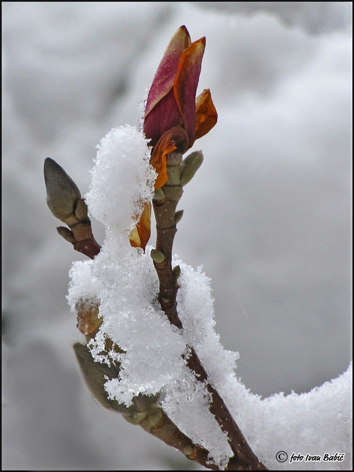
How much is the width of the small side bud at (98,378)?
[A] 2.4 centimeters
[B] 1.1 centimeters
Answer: B
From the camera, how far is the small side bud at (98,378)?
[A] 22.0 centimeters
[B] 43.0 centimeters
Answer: A
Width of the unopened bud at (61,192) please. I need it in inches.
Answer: 0.4 inches.
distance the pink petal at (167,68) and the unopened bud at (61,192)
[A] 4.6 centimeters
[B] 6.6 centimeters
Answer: A
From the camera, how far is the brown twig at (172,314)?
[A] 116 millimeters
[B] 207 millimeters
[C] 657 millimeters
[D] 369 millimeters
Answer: B
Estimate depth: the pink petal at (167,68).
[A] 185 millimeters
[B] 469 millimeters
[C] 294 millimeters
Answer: A
